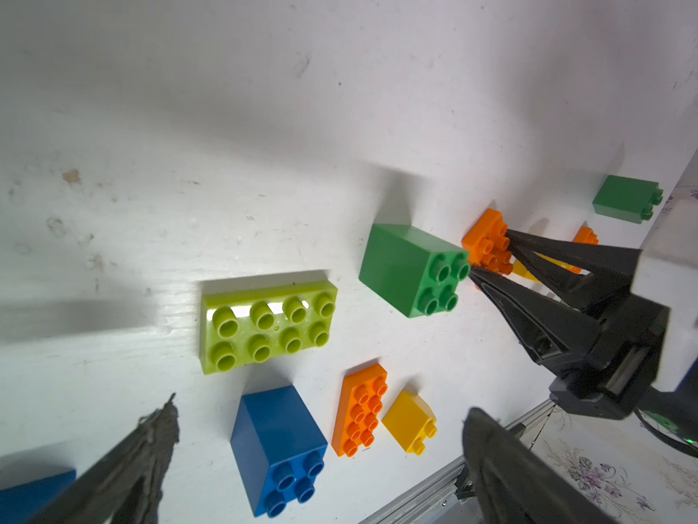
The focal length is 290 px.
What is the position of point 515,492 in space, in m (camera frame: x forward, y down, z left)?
(0.076, 0.052, -0.040)

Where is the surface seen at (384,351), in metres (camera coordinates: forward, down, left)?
(0.214, 0.060, -0.024)

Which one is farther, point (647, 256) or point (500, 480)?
point (647, 256)

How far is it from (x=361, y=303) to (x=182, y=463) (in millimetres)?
124

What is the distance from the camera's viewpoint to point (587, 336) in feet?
0.635

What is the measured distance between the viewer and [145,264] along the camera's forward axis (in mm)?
97

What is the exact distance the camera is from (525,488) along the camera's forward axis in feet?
0.239

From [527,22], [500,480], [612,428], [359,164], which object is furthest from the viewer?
[612,428]

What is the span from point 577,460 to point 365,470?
0.728 meters

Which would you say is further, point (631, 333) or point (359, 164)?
point (631, 333)

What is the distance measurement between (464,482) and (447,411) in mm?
225

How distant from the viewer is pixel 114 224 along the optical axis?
8.7 cm

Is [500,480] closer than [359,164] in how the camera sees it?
Yes

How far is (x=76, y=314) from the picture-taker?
90 mm

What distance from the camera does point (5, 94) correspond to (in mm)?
63

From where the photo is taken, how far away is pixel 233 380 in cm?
14.2

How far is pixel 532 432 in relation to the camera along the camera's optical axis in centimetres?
72.2

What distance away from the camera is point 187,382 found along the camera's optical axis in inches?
4.98

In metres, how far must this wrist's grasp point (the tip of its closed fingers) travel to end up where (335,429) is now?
0.135

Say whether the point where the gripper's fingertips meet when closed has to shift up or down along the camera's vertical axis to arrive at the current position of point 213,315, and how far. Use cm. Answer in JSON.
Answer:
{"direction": "up", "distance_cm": 3.0}

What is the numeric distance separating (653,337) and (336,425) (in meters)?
0.201

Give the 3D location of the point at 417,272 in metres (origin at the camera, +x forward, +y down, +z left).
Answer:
(0.137, 0.004, -0.030)

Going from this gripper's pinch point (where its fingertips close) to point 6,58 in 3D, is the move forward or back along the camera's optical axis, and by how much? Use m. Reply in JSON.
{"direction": "back", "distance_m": 0.034}

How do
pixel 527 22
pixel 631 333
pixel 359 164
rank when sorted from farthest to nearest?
pixel 631 333, pixel 527 22, pixel 359 164

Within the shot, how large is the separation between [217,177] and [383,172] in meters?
0.080

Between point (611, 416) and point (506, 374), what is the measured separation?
0.240m

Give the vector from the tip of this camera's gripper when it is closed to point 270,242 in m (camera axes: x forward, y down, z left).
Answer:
(0.029, -0.057, 0.024)
